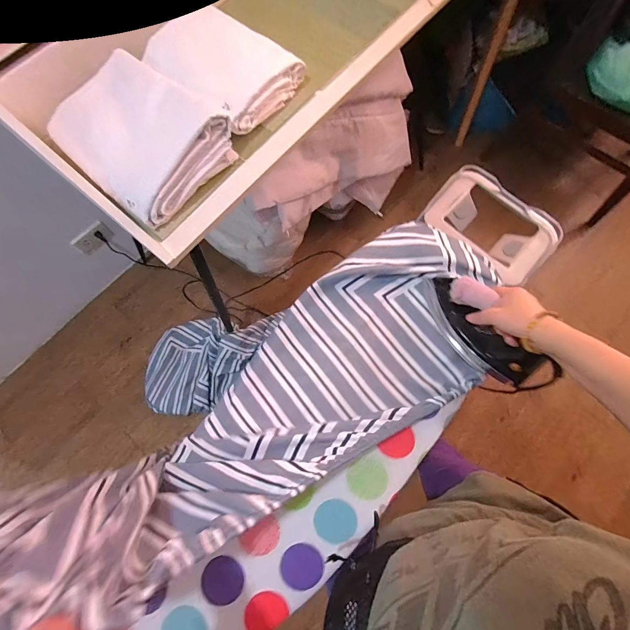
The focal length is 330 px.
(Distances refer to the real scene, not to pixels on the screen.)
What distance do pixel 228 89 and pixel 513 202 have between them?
1.990 ft

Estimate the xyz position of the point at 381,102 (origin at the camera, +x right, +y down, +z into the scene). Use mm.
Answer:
(191, -611, 939)

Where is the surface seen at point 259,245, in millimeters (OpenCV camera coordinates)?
(-201, -254, 1183)

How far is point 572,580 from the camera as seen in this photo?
0.184 meters

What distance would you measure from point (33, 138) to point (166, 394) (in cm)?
85.6

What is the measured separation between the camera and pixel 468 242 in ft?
2.126

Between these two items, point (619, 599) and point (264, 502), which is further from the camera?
point (264, 502)

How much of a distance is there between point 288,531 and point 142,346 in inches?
42.49

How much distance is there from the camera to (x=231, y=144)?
0.593 meters

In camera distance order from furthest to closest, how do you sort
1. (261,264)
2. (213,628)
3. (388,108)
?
1. (261,264)
2. (388,108)
3. (213,628)

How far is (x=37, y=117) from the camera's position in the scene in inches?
24.13

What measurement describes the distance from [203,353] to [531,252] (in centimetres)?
102.7

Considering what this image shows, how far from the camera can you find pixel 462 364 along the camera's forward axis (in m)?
0.573

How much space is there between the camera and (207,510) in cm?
40.3

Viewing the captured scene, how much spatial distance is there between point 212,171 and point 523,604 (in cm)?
66.8

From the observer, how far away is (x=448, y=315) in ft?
1.813

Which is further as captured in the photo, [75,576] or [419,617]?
[75,576]

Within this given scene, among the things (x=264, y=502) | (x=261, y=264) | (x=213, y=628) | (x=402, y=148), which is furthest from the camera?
(x=261, y=264)

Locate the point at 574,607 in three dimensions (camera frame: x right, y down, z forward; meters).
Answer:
(0.138, 0.156, 0.174)

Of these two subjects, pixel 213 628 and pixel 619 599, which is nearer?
pixel 619 599

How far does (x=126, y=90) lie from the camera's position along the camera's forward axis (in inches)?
21.95

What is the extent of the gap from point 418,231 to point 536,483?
105.7cm

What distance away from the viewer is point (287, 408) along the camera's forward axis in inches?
21.63
